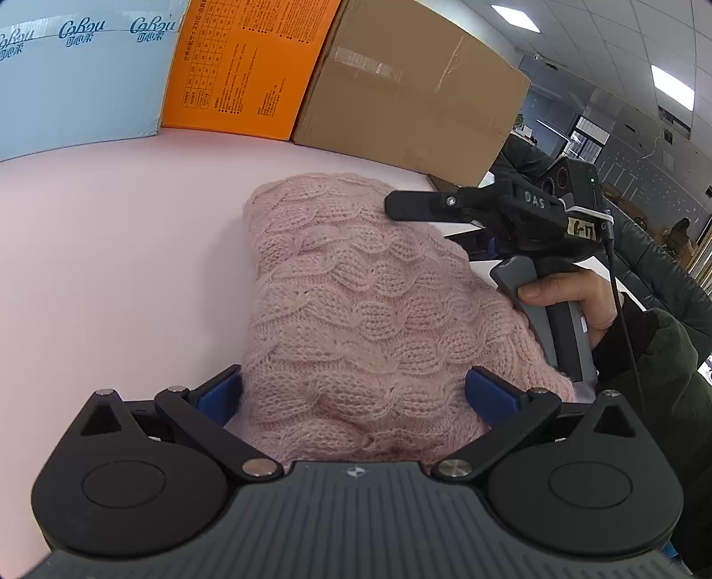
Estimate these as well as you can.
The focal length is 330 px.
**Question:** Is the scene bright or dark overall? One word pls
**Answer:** Bright

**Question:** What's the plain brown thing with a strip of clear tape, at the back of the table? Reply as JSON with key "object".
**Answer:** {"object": "cardboard box"}

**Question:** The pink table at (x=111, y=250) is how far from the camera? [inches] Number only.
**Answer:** 8.8

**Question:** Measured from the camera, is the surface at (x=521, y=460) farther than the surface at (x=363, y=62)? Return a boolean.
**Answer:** false

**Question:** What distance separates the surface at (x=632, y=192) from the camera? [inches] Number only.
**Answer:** 176.0

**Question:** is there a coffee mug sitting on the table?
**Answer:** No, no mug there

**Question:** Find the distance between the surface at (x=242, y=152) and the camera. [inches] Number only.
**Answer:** 17.2

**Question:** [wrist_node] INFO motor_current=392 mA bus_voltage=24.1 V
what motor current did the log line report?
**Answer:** 392 mA

